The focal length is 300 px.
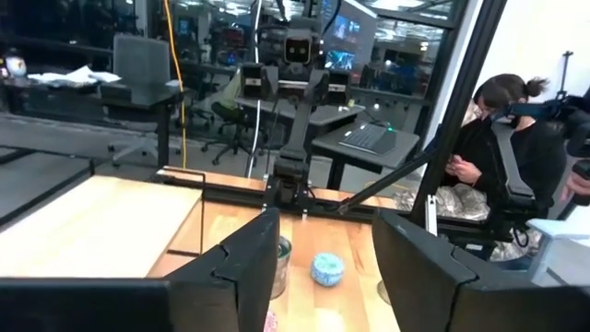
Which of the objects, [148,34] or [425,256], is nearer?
[425,256]

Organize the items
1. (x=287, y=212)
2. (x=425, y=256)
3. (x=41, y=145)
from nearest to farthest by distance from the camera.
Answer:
(x=425, y=256) < (x=287, y=212) < (x=41, y=145)

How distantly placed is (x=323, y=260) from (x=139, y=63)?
2.878m

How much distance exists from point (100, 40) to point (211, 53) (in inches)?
47.86

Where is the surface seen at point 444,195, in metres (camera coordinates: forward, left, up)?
(1.527, -0.756, -0.132)

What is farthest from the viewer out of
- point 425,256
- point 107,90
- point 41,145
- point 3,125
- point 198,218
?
point 3,125

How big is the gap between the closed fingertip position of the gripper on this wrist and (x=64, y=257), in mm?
379

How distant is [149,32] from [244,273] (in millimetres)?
3976

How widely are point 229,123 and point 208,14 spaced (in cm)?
128.8

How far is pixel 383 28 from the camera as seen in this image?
3535mm

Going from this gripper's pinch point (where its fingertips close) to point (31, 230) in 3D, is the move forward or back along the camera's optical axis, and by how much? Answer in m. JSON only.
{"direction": "forward", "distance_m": 0.271}

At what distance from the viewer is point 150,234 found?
409mm

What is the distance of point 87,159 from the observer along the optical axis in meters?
2.711

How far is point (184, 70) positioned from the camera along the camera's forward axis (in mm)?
3494

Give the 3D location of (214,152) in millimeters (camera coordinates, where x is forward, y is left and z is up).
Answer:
(3252, 906, 183)

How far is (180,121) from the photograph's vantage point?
117.84 inches

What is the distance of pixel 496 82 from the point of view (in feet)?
4.338

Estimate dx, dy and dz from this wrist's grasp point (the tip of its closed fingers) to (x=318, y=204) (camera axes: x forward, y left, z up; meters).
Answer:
(0.722, -0.048, -0.078)

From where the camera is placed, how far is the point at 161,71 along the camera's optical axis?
2745 mm

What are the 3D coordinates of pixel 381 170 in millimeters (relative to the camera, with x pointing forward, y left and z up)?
(1125, -315, -3)

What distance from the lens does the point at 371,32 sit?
5.189ft

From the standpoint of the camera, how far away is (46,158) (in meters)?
2.612

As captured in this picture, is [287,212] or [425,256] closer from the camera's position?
[425,256]

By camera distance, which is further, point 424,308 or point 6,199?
point 6,199

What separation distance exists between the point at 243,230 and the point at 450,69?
4.068 metres

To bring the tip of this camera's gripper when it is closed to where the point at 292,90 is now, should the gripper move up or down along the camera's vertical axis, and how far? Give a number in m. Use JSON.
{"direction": "up", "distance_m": 0.154}

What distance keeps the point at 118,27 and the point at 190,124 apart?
1292 millimetres
